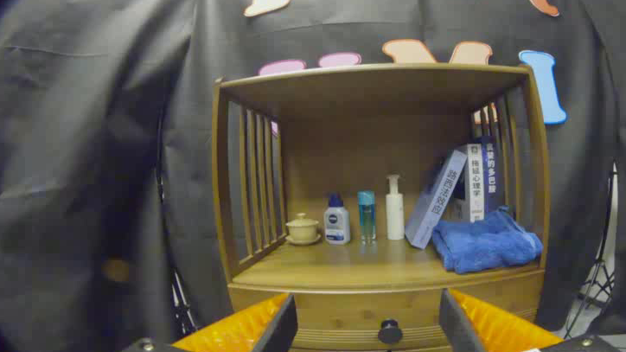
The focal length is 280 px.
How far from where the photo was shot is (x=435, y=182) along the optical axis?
594 mm

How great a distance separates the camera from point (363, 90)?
1.734ft

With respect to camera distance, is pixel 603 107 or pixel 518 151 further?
pixel 603 107

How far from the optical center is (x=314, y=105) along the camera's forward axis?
0.63m

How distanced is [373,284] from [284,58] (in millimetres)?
770

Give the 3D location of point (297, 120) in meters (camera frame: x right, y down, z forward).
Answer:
(-0.048, -0.174, 0.769)

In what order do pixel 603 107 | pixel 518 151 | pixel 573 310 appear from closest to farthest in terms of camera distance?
pixel 518 151 < pixel 603 107 < pixel 573 310

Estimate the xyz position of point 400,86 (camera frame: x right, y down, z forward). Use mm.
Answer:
(160, -198, 498)

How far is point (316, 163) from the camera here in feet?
2.58

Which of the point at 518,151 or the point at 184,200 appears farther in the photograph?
the point at 184,200

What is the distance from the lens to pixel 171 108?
79.2cm

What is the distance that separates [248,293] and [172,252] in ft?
1.57

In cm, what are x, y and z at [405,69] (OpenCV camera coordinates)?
(14.4, -20.3, 41.8)

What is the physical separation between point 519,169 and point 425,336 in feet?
1.29

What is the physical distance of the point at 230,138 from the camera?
2.597ft

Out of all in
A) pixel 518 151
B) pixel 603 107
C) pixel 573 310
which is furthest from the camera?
pixel 573 310

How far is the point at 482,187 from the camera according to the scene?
527mm

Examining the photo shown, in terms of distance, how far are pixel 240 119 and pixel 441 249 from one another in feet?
1.56

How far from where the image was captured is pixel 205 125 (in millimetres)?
825

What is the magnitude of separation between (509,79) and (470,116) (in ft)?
0.95

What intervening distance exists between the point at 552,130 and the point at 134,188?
1307mm

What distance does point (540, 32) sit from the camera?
0.66 m

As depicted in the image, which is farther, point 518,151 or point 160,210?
point 160,210
